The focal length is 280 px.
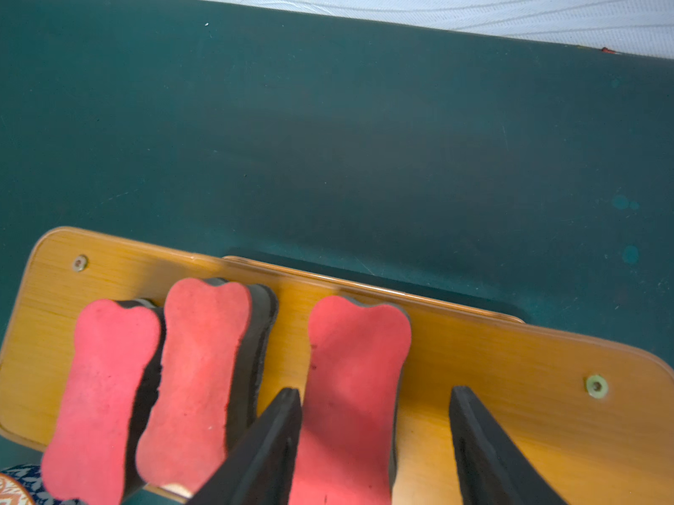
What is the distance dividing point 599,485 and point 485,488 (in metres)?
0.070

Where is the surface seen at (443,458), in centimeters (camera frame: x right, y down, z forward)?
(4.2, 7.6, 10.9)

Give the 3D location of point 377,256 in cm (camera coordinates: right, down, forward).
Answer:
(4.1, 0.4, 27.1)

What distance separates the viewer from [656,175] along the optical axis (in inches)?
8.96

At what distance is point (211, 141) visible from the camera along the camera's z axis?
33.0 cm

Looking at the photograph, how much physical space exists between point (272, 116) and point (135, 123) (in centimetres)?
17.0

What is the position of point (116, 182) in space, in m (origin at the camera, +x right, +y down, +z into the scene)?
(-0.249, -0.075, 0.349)

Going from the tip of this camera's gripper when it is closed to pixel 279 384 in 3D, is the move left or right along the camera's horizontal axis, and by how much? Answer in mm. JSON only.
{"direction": "left", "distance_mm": 39}

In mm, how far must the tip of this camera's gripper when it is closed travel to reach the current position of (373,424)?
4

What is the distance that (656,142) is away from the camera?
0.231m

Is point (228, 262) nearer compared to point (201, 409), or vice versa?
point (201, 409)

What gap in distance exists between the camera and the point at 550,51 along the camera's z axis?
0.865 ft

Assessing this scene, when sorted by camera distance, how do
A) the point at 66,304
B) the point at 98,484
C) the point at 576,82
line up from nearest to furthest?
the point at 98,484, the point at 66,304, the point at 576,82

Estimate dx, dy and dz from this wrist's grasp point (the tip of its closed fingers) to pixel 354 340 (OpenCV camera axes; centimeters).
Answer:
(-0.8, -2.0, 0.8)

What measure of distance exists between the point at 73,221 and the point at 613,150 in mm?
571

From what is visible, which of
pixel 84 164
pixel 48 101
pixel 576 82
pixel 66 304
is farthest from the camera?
pixel 48 101

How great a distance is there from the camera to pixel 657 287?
0.215 meters

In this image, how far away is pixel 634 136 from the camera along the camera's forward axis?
23.6 centimetres

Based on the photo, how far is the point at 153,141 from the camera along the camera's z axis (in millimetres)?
346

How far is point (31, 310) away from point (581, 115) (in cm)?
42.5

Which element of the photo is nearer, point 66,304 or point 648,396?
point 648,396

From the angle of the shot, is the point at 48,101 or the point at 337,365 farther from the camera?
the point at 48,101

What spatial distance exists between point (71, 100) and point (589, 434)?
1.836 ft

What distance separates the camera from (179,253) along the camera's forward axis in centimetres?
14.5

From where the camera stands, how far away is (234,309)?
0.368 feet

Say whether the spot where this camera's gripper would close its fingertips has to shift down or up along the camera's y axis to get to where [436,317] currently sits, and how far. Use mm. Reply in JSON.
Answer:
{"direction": "up", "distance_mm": 24}

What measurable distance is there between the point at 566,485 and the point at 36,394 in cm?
23.2
